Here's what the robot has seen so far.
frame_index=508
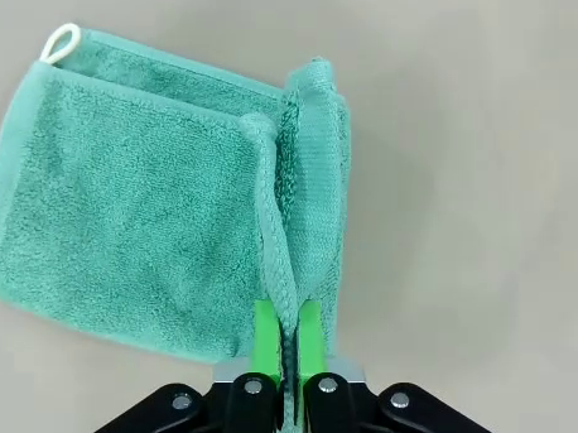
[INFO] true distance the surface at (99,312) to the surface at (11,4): 21.1 cm
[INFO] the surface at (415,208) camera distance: 30.7 cm
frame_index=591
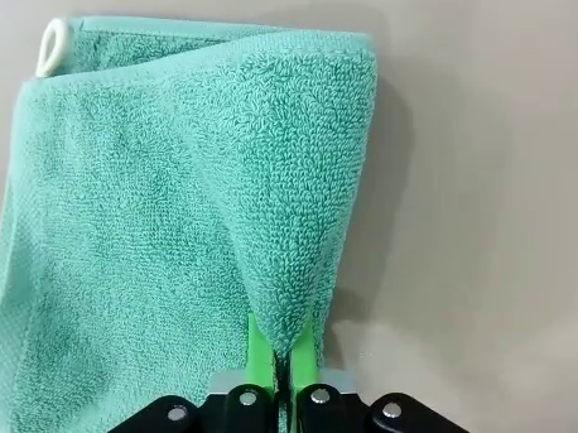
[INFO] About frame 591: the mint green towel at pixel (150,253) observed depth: 15.4 cm
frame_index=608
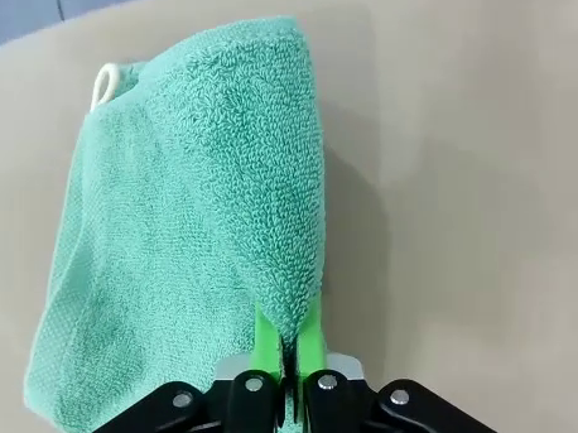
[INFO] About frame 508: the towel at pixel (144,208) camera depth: 26.2 cm
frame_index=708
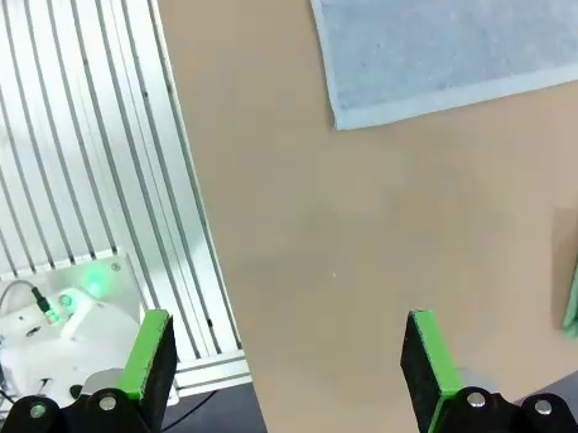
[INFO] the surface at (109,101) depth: 48.4 cm
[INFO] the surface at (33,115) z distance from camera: 47.6 cm
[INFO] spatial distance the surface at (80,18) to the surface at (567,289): 67.9 cm
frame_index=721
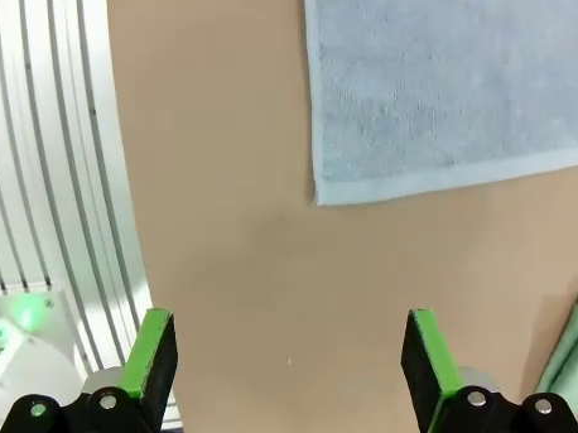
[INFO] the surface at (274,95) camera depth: 29.5 cm
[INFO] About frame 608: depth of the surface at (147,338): 16.9 cm
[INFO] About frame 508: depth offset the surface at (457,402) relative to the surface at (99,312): 7.5 cm
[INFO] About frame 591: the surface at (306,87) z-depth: 11.8 cm
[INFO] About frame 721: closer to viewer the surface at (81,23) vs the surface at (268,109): the surface at (268,109)
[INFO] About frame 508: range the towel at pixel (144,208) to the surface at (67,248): 5.3 cm
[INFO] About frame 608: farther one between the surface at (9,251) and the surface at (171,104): the surface at (9,251)
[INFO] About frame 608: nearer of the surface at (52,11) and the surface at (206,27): the surface at (206,27)
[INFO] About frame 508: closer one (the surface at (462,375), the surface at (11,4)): the surface at (11,4)
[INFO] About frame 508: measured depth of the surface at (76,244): 25.2 cm
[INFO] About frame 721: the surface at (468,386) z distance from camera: 9.8 cm
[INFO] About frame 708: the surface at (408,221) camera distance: 43.6 cm
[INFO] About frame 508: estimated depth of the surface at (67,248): 25.0 cm
